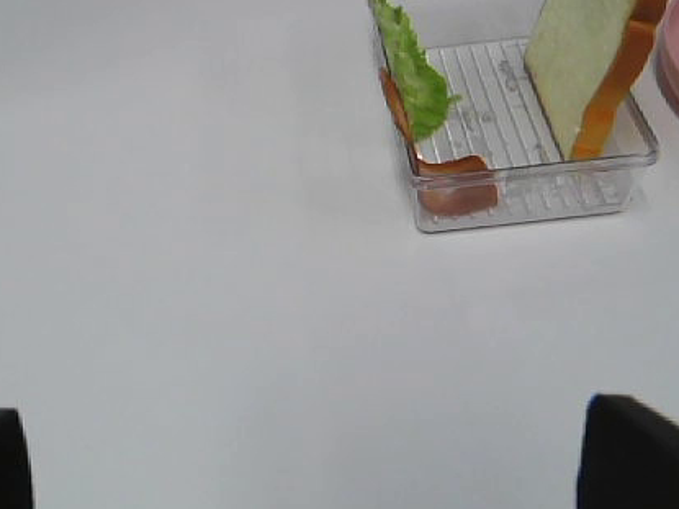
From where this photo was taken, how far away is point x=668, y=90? 54.5 centimetres.
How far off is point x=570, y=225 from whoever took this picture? 47.5 centimetres.
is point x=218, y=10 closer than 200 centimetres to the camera Yes.
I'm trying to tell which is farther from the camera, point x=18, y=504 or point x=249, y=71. Point x=249, y=71.
